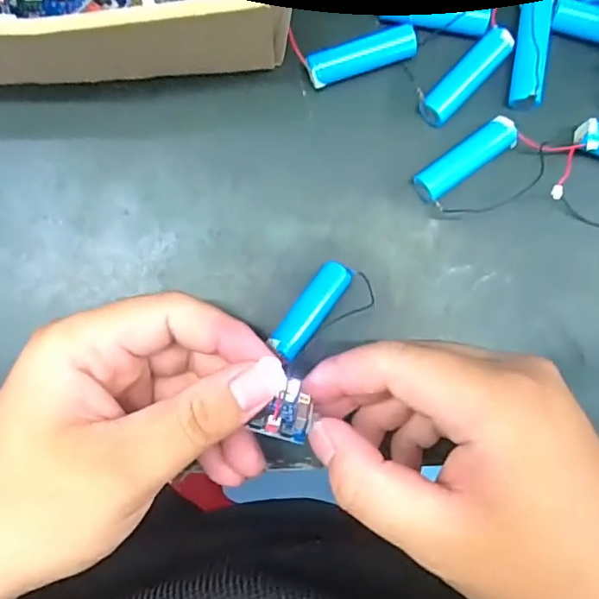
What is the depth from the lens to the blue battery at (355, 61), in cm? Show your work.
Edge pixels: (308, 73), (416, 37)
True size parallel to the image plane ≈ 5.2 cm
Size in pixels = √((416 - 308)² + (73 - 37)²) = 114 px
Focal length ≈ 570 px
Depth = focal length · true size / size in pixels = 570 · 5.2 / 114 = 26.0 cm
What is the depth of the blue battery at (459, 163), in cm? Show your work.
Edge pixels: (419, 191), (514, 125)
True size parallel to the image plane ≈ 5.3 cm
Size in pixels = √((514 - 419)² + (191 - 125)²) = 116 px
Depth = focal length · true size / size in pixels = 570 · 5.3 / 116 = 26.0 cm
